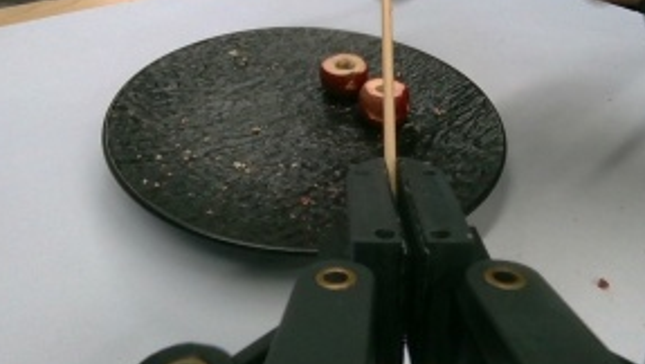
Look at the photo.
Question: Say the depth of the spot at pixel (547, 79). Report lengths in centimetres. A rough figure will do. Say it as you would aloud.
Answer: Thirty-six centimetres

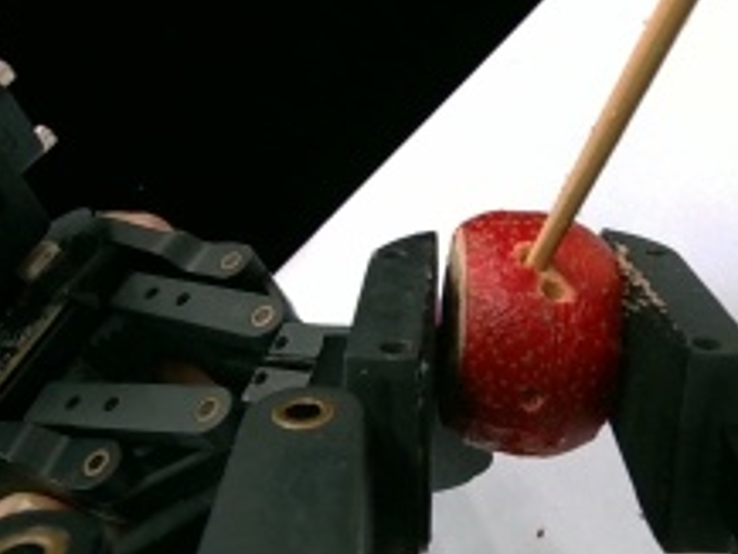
Question: Say the depth of the spot at pixel (590, 49). Report lengths in centimetres. A rough figure will do. Say it as you would aloud.
Answer: Thirty-seven centimetres

